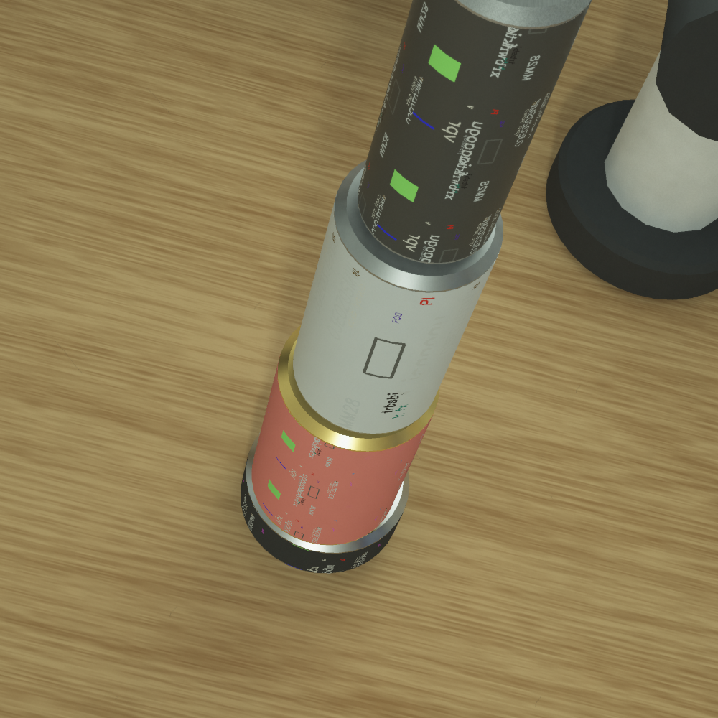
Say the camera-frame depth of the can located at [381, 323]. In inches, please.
It's about 22.9 in away.
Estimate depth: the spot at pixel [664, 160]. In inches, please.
Looks like 33.4 in.
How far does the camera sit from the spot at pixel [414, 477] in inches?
It's 32.2 in away.
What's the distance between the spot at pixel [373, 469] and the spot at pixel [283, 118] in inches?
I'd say 12.8 in.
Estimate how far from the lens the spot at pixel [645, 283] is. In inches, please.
Somewhere near 35.1 in.
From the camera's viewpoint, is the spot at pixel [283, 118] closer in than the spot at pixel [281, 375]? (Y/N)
N
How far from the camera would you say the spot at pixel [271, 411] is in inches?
Its depth is about 27.2 in.
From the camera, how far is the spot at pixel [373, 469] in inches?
Maybe 26.7 in.
